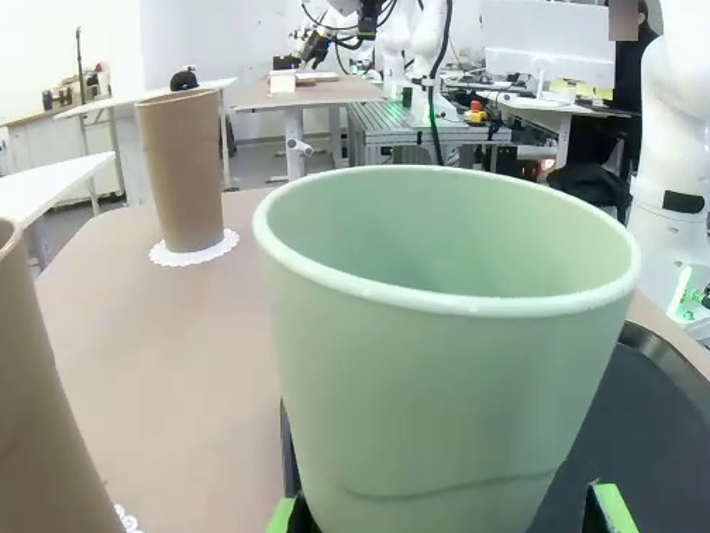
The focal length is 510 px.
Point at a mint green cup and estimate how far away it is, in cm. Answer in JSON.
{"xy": [450, 303], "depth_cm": 7.8}
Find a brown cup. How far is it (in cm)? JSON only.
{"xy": [181, 121], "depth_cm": 39.3}
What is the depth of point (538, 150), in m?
2.745
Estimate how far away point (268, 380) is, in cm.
31.4
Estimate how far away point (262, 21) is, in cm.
395.8
